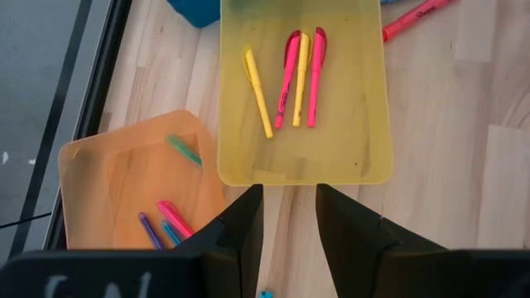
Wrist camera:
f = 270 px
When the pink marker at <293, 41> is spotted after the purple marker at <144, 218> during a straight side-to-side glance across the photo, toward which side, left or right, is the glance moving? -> right
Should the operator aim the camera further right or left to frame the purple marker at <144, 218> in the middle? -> left
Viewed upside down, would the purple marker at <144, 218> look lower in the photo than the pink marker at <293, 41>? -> no
